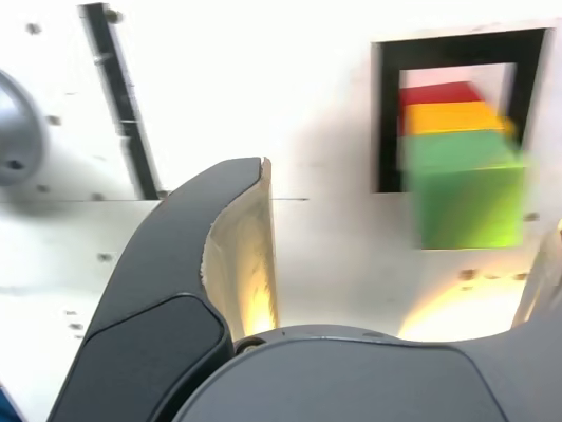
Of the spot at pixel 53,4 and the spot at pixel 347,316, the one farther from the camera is the spot at pixel 347,316.
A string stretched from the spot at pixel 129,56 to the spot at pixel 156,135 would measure 5.9 centimeters.
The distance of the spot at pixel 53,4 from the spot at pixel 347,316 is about 33.5 centimeters.
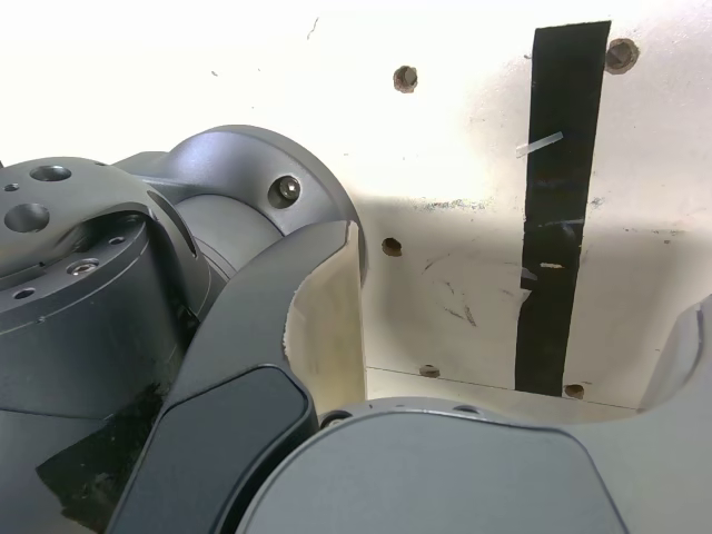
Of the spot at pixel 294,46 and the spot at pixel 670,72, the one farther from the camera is the spot at pixel 294,46.
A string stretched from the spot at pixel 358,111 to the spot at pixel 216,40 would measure 6.2 centimeters.
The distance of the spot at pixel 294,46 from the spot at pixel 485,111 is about 7.2 centimeters.
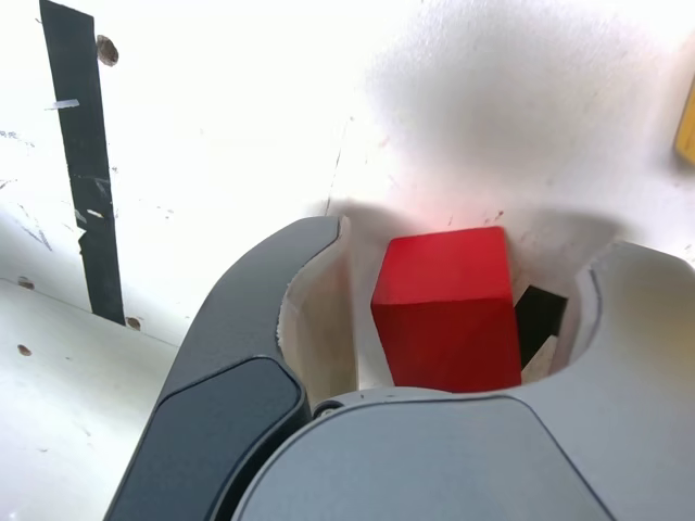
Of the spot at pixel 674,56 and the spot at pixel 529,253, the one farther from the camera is the spot at pixel 529,253.
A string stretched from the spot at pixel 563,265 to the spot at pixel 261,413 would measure 12.3 centimeters.
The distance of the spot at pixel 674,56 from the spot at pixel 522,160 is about 4.3 centimeters.
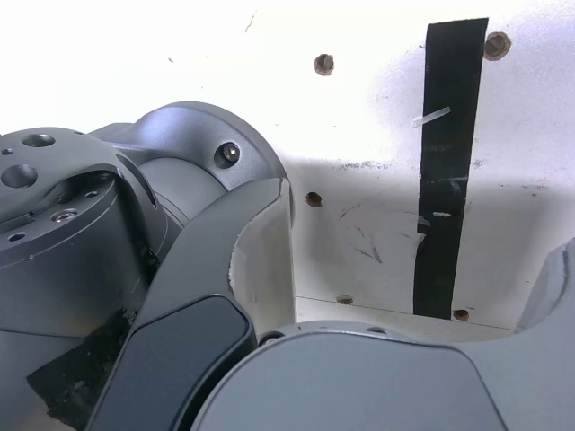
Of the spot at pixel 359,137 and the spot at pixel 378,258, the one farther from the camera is the spot at pixel 378,258.
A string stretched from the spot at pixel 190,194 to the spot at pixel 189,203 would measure 0.5 centimeters.
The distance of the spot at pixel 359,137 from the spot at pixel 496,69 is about 5.8 centimeters.
